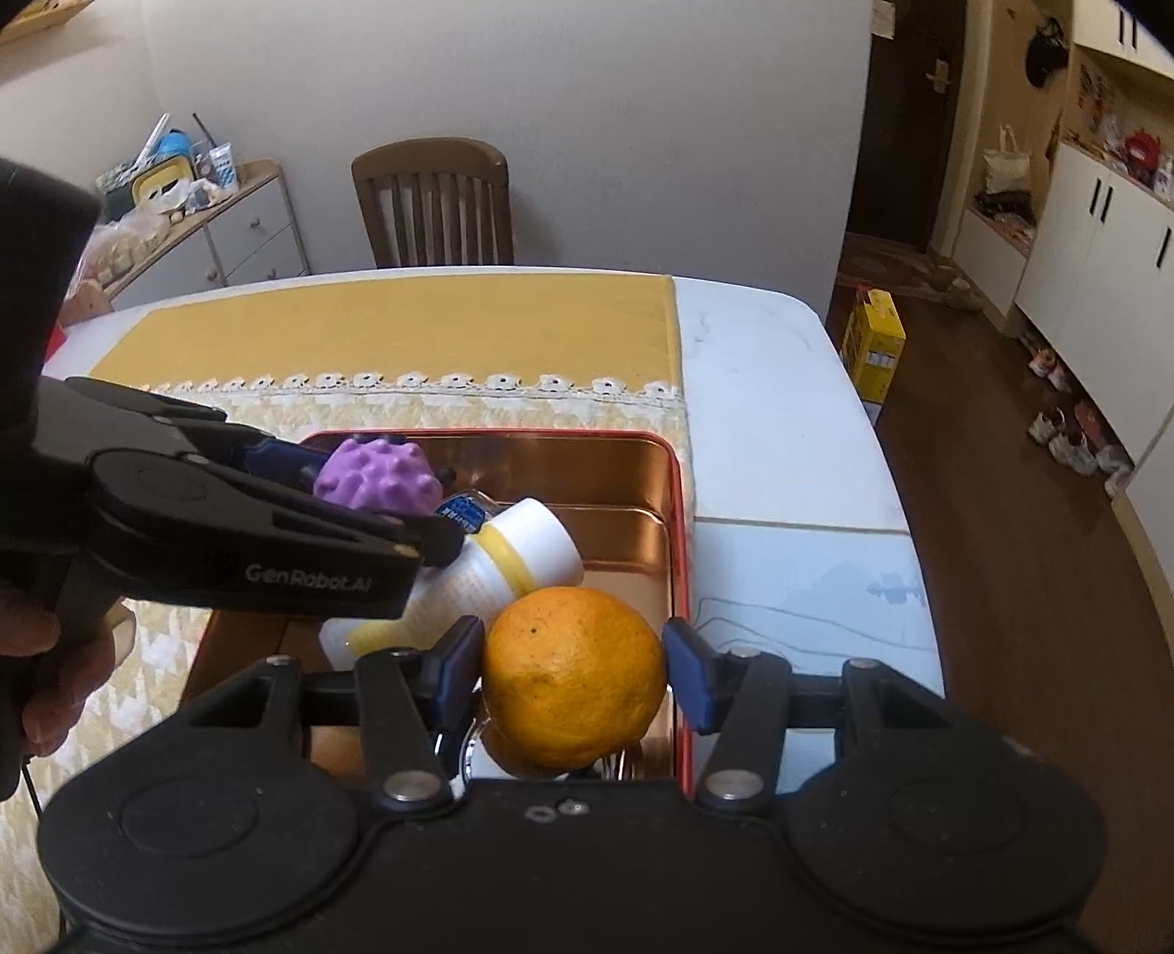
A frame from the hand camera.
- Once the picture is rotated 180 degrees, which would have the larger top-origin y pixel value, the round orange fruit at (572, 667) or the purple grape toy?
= the purple grape toy
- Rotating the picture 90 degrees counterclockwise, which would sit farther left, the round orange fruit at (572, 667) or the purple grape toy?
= the purple grape toy
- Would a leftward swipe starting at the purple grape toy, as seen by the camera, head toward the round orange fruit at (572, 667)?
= no
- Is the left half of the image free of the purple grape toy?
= no
